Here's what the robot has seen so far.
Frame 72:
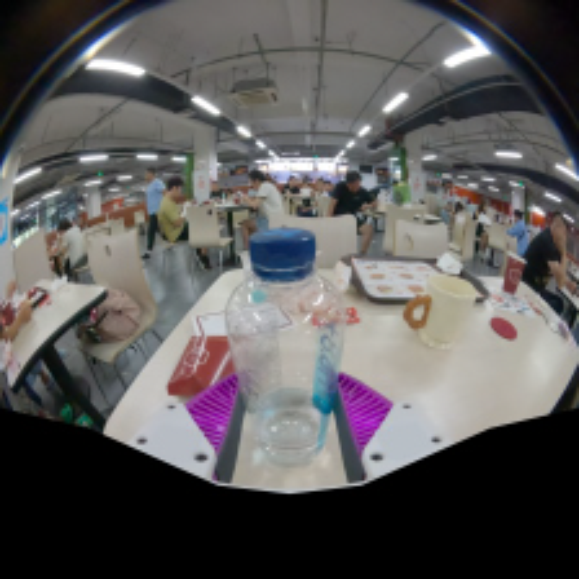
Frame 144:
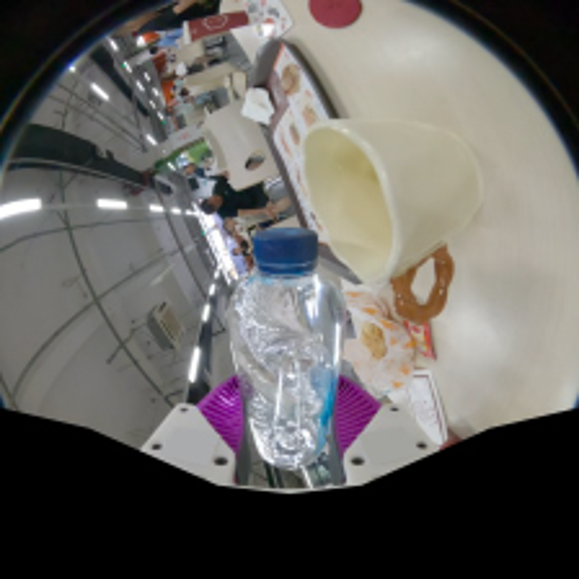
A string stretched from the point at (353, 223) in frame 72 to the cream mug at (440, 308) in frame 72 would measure 0.6 meters.
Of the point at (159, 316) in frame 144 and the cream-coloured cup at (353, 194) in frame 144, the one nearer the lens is the cream-coloured cup at (353, 194) in frame 144.
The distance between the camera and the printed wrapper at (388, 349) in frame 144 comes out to 0.3 meters.
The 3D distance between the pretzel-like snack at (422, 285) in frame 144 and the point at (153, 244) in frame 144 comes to 6.4 meters.
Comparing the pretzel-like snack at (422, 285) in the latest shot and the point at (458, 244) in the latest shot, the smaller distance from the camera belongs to the point at (458, 244) in the latest shot.
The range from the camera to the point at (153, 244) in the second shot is 5.2 meters.
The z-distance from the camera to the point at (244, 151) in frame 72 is 6.8 meters.
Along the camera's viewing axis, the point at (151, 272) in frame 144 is 4.8 meters out.
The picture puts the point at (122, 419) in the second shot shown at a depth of 2.2 meters.
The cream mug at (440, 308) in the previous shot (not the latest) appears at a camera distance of 0.3 meters.
